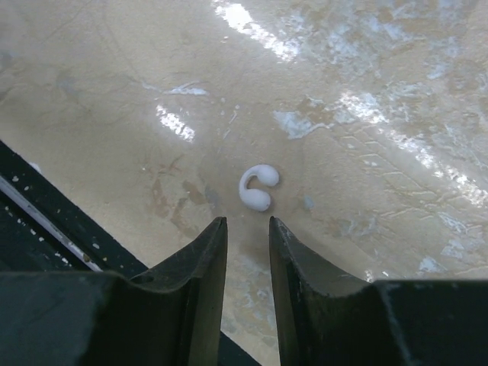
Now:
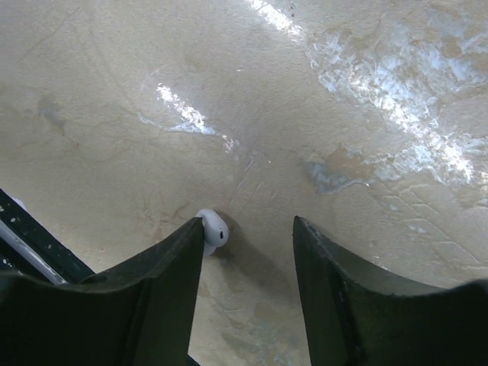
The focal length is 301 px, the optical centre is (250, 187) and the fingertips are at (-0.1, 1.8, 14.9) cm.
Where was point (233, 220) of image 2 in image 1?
[220, 166]
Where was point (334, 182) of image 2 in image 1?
[302, 128]
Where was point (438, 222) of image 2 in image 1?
[387, 155]
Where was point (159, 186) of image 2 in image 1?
[158, 142]
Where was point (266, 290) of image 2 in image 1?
[249, 228]
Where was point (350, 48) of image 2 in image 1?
[309, 19]
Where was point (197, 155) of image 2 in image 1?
[190, 112]
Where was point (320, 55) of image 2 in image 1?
[287, 25]
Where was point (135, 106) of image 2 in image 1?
[139, 75]
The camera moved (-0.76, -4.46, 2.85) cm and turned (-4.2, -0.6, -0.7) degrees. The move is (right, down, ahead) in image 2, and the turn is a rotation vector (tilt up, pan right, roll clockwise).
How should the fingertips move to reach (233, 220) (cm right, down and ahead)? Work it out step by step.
Match in image 1: (220, 166)
Lens distortion: small
With the camera's turn undone = (220, 166) rotated by (4.2, 0.6, 0.7) degrees = (223, 143)
Shift in y = 143 − 220 = -77 px
Pixels from centre = 143 − 187 = -44 px
Depth = (focal length × move down − pixels from centre × move ahead) / shift = (301 × (-4.46) − (-44) × 2.85) / (-77) = (-1342.46 − (-125.4)) / (-77) = -1217.06 / (-77) = 15.8 cm
Right of the camera = (x − centre x) × depth / focal length = (233 − 250) × 15.8 / 301 = -0.9 cm
Down from the camera = (y − centre y) × depth / focal length = (220 − 187) × 15.8 / 301 = 1.7 cm
From the fingertips = (right, down, depth) − fingertips = (-0.9, 1.7, 15.8) − (-0.1, 1.8, 14.9) = (-0.8, -0.1, 0.9) cm
Between the fingers? maybe
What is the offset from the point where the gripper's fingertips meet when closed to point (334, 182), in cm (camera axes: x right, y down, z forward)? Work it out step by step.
Match in image 1: (302, 128)
Lens distortion: small
With the camera's turn undone = (302, 128) rotated by (4.2, 0.6, 0.7) degrees = (307, 105)
Shift in y = 105 − 182 = -77 px
Pixels from centre = 105 − 187 = -82 px
Depth = (focal length × move down − pixels from centre × move ahead) / shift = (301 × (-4.46) − (-82) × 2.85) / (-77) = (-1342.46 − (-233.7)) / (-77) = -1108.76 / (-77) = 14.4 cm
Right of the camera = (x − centre x) × depth / focal length = (334 − 250) × 14.4 / 301 = 4.0 cm
Down from the camera = (y − centre y) × depth / focal length = (182 − 187) × 14.4 / 301 = -0.2 cm
From the fingertips = (right, down, depth) − fingertips = (4.0, -0.2, 14.4) − (-0.1, 1.8, 14.9) = (4.1, -2.0, -0.5) cm
Between the fingers? maybe
